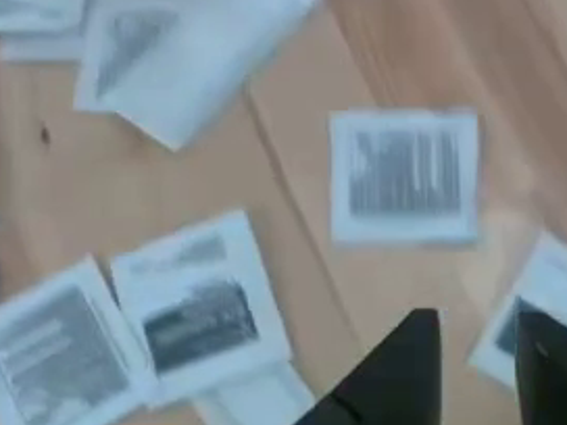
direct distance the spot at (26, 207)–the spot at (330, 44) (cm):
12.5
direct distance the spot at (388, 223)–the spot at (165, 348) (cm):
8.6
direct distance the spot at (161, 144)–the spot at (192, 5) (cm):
5.9
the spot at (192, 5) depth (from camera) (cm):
28.2
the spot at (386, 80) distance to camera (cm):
26.1
